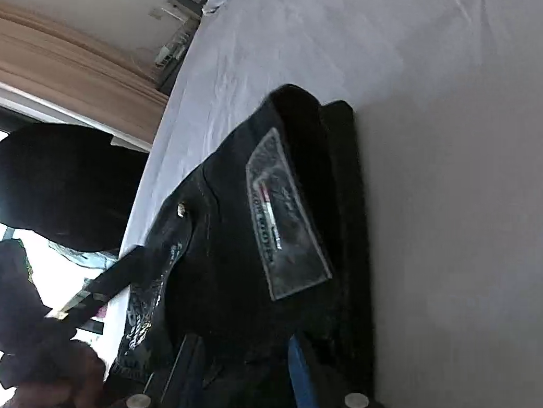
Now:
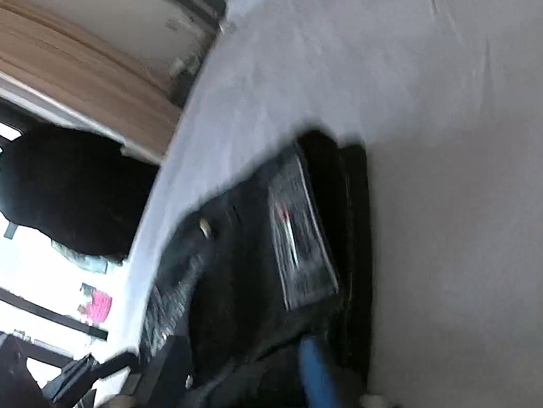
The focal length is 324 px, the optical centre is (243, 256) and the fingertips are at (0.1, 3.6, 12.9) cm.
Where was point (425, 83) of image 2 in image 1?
[415, 43]
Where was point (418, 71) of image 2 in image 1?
[406, 31]
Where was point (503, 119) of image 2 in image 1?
[504, 74]
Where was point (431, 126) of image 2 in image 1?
[423, 86]
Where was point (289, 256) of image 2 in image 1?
[271, 238]
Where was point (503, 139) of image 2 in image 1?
[505, 95]
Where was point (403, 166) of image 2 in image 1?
[394, 133]
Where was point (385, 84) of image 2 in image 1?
[371, 48]
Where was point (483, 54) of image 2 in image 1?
[478, 8]
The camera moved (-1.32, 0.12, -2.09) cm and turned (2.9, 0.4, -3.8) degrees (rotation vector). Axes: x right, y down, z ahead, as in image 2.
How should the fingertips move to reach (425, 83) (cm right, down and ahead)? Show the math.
Same point in image 1: (415, 43)
Lens distortion: too large to triangulate
Depth by eye ~ 19.5 cm
Right of the camera ~ 14.2 cm
Down from the camera ~ -13.3 cm
Offset = (right, down, depth) - fingertips = (14.2, -13.3, 19.5) - (0.1, 3.6, 12.9) = (14.1, -16.9, 6.6) cm
Would the fingertips close on that exact spot? no
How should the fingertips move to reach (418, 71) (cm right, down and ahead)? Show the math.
Same point in image 1: (406, 31)
Lens distortion: too large to triangulate
Depth by eye ~ 20.7 cm
Right of the camera ~ 14.5 cm
Down from the camera ~ -15.3 cm
Offset = (right, down, depth) - fingertips = (14.5, -15.3, 20.7) - (0.1, 3.6, 12.9) = (14.4, -18.9, 7.8) cm
Would the fingertips close on that exact spot? no
